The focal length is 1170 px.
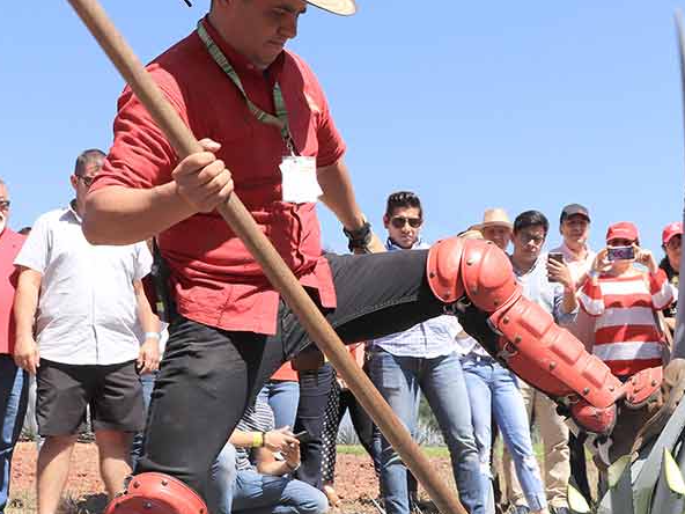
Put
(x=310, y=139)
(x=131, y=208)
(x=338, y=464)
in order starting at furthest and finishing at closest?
(x=338, y=464) > (x=310, y=139) > (x=131, y=208)

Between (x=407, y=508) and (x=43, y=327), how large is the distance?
2207mm

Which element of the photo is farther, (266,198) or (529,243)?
(529,243)

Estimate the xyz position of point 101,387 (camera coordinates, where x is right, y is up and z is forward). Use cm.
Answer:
(-127, -69, 624)

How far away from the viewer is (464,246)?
3272 mm

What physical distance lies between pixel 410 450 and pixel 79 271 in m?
3.69

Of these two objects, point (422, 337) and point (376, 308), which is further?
point (422, 337)

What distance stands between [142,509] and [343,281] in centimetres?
89

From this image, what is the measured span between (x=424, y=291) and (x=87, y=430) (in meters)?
9.98

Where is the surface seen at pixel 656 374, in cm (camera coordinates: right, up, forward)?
(85, -32, 313)

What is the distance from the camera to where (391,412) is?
2902mm

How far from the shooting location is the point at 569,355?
3149 mm

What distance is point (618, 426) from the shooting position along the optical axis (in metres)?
3.19

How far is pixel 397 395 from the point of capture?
677cm

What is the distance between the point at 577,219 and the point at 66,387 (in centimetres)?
378

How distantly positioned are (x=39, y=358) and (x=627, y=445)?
3893 millimetres

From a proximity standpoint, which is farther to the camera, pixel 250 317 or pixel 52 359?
pixel 52 359

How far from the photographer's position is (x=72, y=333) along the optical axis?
6189 millimetres

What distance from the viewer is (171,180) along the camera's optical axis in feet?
10.4

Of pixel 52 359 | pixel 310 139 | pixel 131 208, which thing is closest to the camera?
pixel 131 208

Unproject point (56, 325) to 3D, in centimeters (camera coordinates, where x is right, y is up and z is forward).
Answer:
(-150, -36, 621)

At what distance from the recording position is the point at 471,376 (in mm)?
7449

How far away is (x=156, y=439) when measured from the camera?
314 cm
